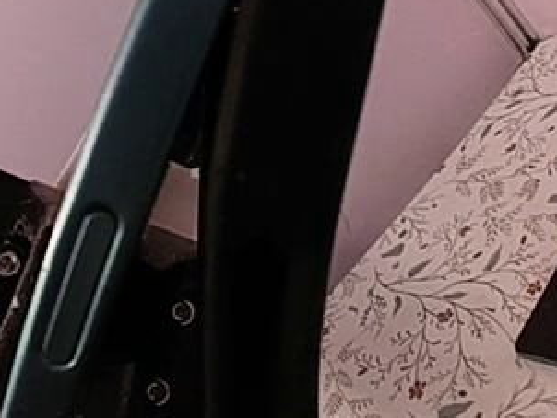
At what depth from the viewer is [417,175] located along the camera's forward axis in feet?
2.66

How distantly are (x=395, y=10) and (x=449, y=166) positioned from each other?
215mm

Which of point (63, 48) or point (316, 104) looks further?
point (63, 48)

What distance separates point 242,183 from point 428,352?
50.5 cm

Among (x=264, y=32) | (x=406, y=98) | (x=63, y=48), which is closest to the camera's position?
(x=264, y=32)

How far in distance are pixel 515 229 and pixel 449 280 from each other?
78 mm

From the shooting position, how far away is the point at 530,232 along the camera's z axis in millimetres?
526

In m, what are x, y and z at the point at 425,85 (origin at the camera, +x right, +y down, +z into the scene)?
(0.191, -0.159, 0.792)

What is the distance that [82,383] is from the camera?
2.43 inches

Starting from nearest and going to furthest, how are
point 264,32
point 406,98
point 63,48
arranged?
point 264,32, point 63,48, point 406,98

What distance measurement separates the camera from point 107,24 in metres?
0.66

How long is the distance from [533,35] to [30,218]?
80.3 cm

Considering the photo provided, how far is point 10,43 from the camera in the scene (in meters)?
0.63

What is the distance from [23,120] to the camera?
0.65 m

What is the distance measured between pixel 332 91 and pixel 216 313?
0.068ft

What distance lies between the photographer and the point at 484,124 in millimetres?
722

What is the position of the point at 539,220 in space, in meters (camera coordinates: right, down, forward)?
(0.232, 0.014, 0.530)

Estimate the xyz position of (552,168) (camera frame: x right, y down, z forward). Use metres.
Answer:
(0.261, -0.034, 0.561)

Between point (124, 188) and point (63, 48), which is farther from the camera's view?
point (63, 48)

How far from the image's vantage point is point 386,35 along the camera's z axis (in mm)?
765

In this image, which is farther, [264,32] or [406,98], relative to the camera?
[406,98]

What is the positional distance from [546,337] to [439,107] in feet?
1.46

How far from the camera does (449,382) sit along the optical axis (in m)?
0.48
